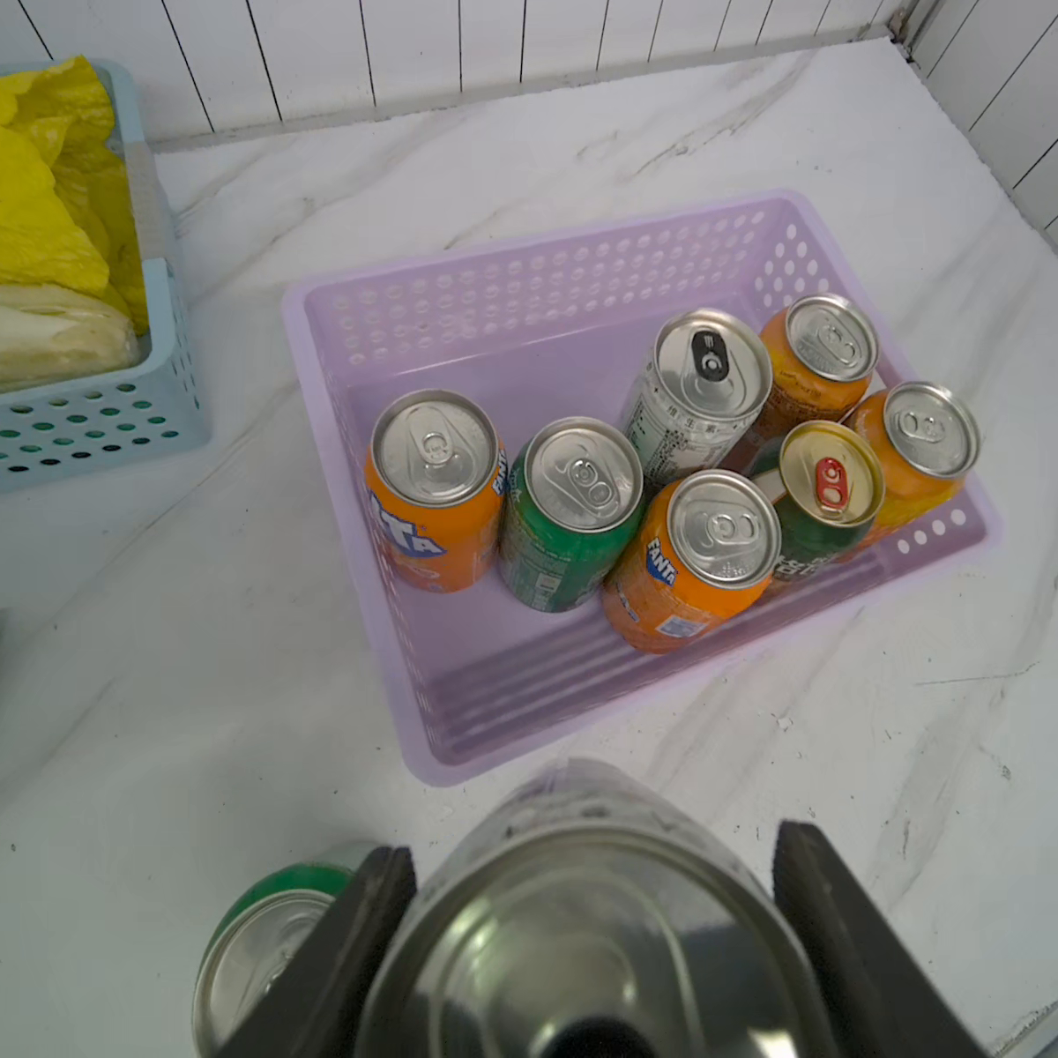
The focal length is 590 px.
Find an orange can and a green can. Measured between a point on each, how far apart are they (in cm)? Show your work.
Orange can: pixel (689, 575), depth ≈ 25.3 cm
Green can: pixel (577, 482), depth ≈ 26.1 cm
Gap across the image ≈ 6.0 cm
Depth gap = 26.1 - 25.3 = 0.8 cm
Straight-line distance = √(gap across the image² + depth gap²) = √(6.0² + 0.8²) = 6.1 cm
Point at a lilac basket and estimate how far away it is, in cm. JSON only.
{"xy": [525, 324], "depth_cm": 40.0}
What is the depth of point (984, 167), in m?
0.574
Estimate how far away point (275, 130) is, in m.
0.447
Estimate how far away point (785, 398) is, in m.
0.321
